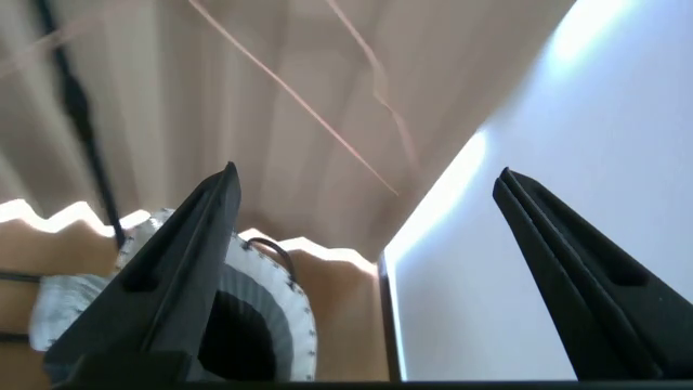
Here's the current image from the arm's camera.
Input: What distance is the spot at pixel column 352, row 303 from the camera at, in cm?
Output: Around 121.6 cm
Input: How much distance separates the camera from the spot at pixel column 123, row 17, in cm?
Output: Around 62.5 cm
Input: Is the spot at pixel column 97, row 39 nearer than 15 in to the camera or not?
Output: Nope
